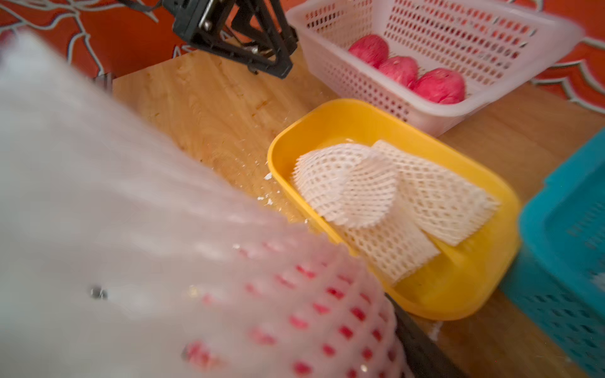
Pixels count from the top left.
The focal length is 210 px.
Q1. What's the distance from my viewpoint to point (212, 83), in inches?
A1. Roughly 19.1 inches.

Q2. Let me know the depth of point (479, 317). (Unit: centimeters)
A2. About 20.3 centimeters.

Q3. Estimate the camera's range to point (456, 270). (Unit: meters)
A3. Roughly 0.222 meters from the viewpoint.

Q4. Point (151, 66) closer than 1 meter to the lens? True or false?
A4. true

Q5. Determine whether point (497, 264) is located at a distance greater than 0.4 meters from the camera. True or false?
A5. false

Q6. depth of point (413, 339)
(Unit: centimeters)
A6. 6.9 centimeters.

